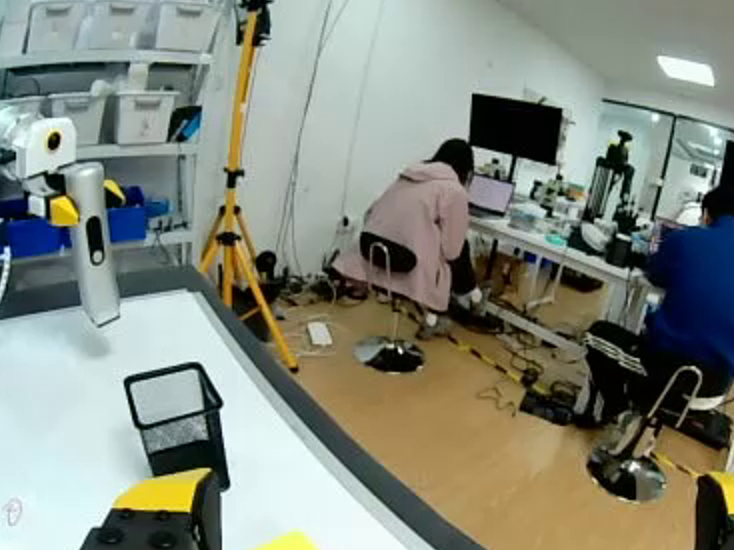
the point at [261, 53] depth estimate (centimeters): 237.6
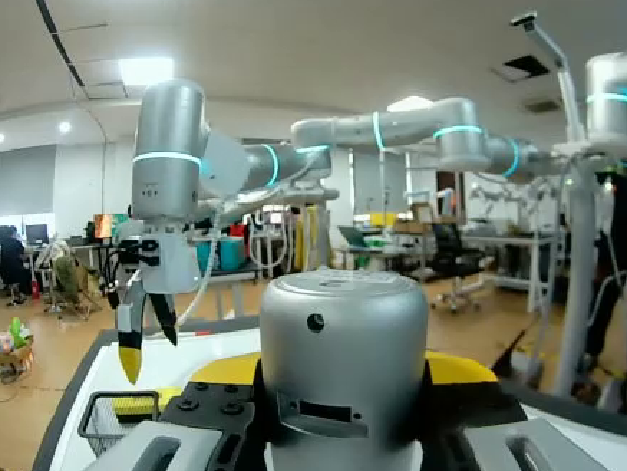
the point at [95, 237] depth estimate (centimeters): 393.3
